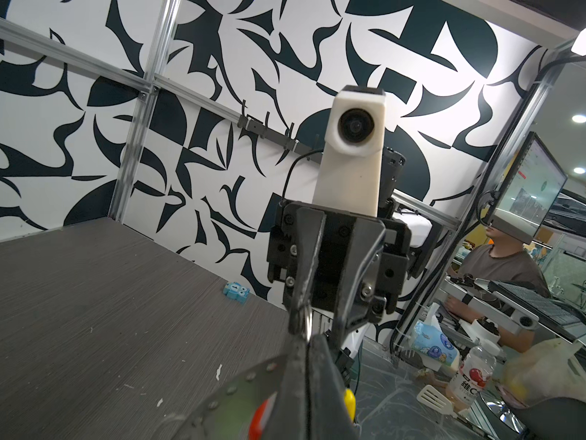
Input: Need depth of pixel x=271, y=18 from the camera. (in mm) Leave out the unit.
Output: 690
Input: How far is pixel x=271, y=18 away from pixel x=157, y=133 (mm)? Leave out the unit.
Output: 486
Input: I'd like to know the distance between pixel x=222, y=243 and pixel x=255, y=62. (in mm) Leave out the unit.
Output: 541
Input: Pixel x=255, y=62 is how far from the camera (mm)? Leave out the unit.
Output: 720
